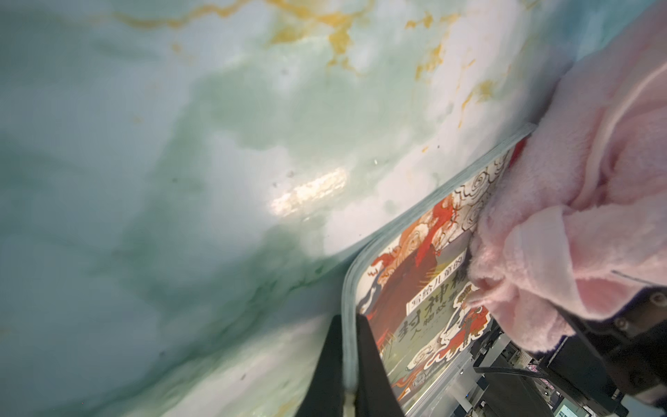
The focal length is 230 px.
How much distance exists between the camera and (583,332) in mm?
136

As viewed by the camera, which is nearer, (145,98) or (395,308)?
(145,98)

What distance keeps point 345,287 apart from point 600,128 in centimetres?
12.9

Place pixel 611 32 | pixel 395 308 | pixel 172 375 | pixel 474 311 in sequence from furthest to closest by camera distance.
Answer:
pixel 474 311 → pixel 611 32 → pixel 395 308 → pixel 172 375

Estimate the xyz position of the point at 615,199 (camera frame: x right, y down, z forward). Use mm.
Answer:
(119, 2, 103)

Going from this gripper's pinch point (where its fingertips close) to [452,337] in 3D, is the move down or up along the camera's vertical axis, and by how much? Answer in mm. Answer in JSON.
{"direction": "down", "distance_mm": 69}

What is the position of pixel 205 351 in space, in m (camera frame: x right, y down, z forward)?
(-0.040, 0.042, 0.067)

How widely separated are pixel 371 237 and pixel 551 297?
92mm

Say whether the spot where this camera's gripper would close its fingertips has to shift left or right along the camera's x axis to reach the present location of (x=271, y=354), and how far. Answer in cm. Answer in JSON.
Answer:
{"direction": "left", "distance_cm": 2.7}

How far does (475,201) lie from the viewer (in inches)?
5.03

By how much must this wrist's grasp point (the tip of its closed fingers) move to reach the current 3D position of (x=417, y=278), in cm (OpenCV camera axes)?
(3.8, -1.0, 2.8)

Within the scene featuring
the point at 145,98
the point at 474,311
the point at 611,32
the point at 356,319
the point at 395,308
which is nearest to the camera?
the point at 145,98

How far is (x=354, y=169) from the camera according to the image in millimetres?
71

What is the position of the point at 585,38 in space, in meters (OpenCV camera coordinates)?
(0.133, -0.082, 0.128)

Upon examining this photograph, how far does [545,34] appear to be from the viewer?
0.333 feet

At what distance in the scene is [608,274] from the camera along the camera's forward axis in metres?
0.097

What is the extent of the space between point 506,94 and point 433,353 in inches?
7.49

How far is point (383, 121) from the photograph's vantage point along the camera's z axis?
2.76 inches

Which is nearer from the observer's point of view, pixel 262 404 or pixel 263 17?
pixel 263 17

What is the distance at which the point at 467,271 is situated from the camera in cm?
15.9

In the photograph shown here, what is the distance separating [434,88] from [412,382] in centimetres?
22.2

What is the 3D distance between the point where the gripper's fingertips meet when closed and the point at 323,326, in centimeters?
0.9

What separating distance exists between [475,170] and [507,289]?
8.4 cm

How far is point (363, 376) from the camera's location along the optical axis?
6.4 cm

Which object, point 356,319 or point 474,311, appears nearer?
point 356,319

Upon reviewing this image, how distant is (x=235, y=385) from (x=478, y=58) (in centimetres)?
13.7

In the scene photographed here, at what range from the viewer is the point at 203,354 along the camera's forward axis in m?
0.067
